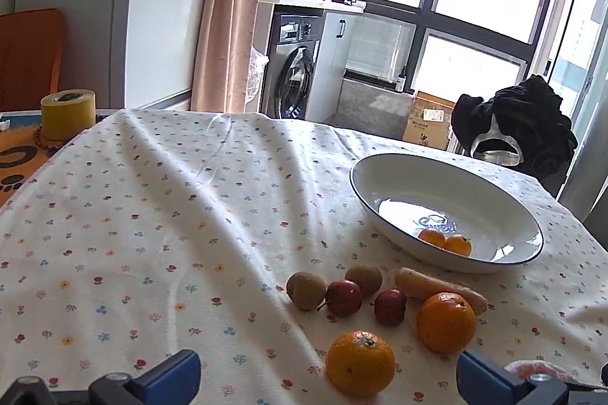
If the smaller orange at pixel column 361, row 363 is the reference, is the bowl at pixel column 444, row 177 farther from the camera or closer? farther
Is the smaller orange at pixel column 361, row 363 broader than 2 cm? yep
If you use the bowl at pixel column 444, row 177 as a reference, is the yellow tape roll on the left or the right in the photo? left
With the yellow tape roll as the destination, does the smaller orange at pixel column 361, row 363 travel closer to the camera or farther from the camera? farther
What horizontal direction, left or right, takes the yellow tape roll to the smaller orange at pixel column 361, row 363 in this picture? right
with the smaller orange at pixel column 361, row 363 as reference, is the yellow tape roll up or down in the image up
